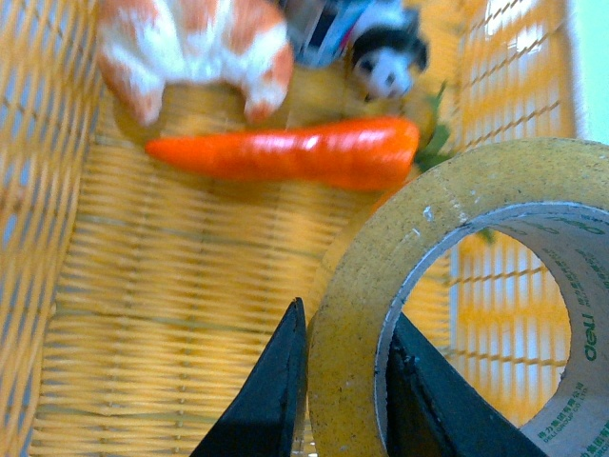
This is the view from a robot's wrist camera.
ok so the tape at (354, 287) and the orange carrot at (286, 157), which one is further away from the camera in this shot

the orange carrot

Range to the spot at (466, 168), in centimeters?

8.3 cm

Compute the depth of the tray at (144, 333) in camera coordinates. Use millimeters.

186 mm

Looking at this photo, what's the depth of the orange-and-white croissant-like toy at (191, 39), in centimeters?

18.3 cm

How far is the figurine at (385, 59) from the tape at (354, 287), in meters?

0.174 m

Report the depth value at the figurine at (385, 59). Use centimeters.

21.3 cm

